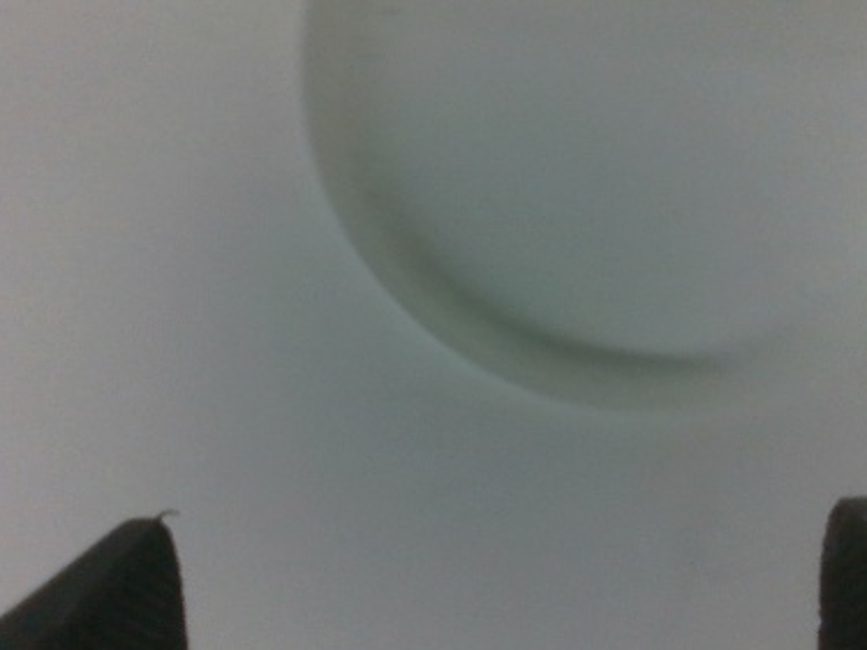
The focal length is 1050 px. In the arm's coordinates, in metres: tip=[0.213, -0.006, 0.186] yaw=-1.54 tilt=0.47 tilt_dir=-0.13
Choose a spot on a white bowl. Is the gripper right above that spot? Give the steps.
White bowl: pixel (643, 130)
Spot straight below the gripper: (443, 489)
Error right in the picture ≈ 0.061 m
Error up in the picture ≈ 0.101 m
Picture right, in the arm's axes = (cos(yaw), sin(yaw)) = (cos(-1.54), sin(-1.54)) = (0.031, -1.000)
Picture up, in the arm's axes = (-sin(yaw), cos(yaw)) = (1.000, 0.031)
Move = error right × picture right + error up × picture up = 0.061 × (0.031, -1.000) + 0.101 × (1.000, 0.031) = (0.103, -0.058) m
Goal = tip + move = (0.213, -0.006) + (0.103, -0.058) = (0.316, -0.064) m
Distance to move = √(0.103² + (-0.058)²) = 0.118 m
Lined up (within 0.02 m)? 0.118 ≥ 0.02, so no
